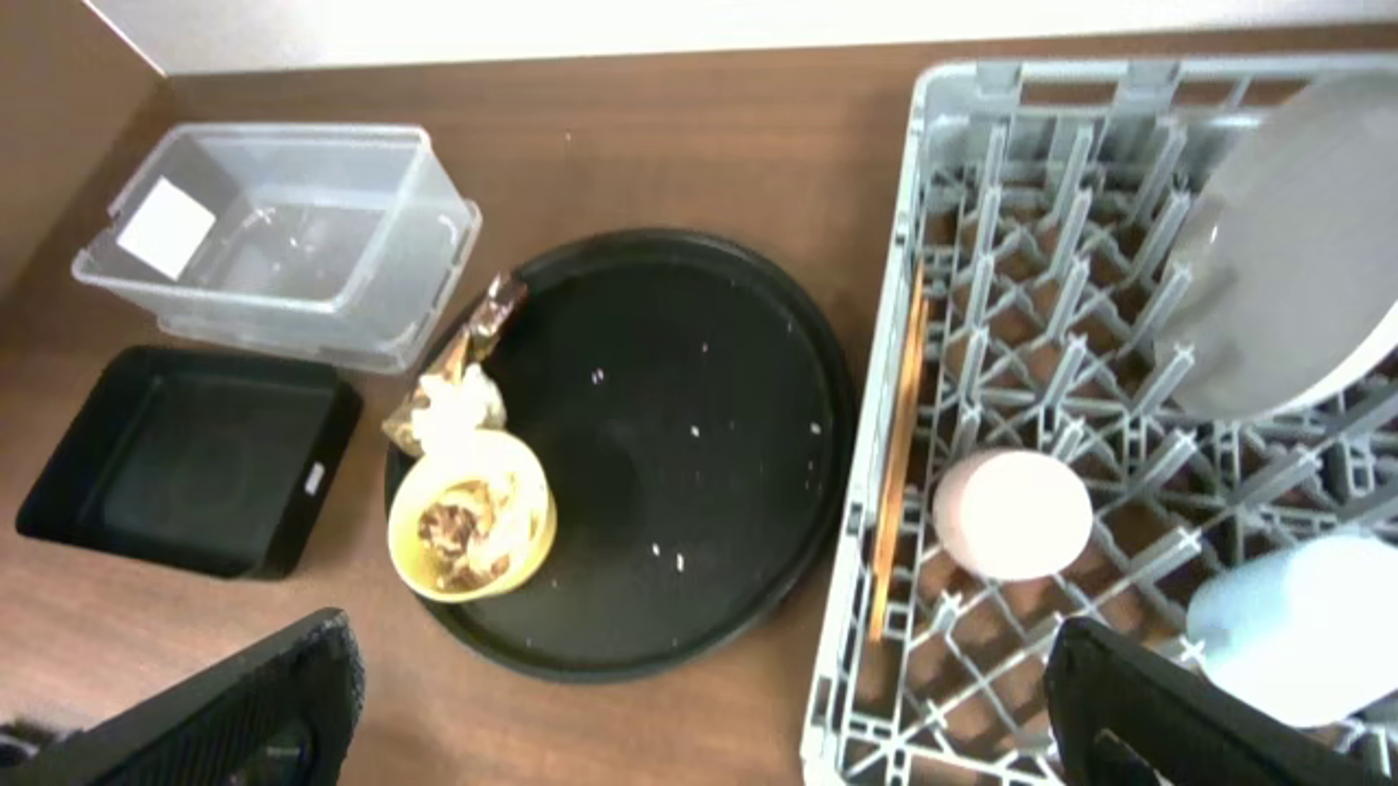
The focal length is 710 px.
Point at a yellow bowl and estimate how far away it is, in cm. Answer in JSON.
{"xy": [488, 455], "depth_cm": 52.1}
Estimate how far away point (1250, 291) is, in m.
0.41
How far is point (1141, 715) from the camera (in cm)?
7.6
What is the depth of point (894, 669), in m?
0.42
